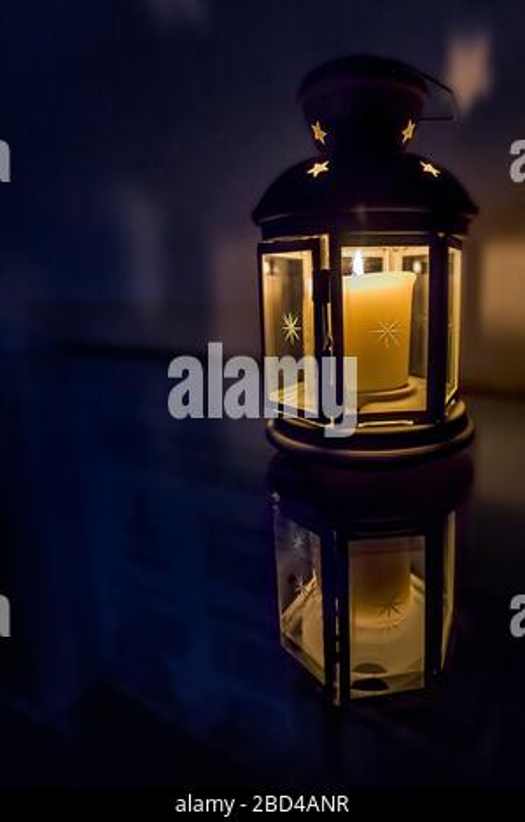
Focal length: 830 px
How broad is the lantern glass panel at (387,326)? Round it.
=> 5 cm
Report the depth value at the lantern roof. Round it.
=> 43 cm
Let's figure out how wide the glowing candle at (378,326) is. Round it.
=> 3 cm
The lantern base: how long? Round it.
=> 11 cm
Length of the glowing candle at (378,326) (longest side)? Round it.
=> 7 cm
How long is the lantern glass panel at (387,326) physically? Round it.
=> 10 cm
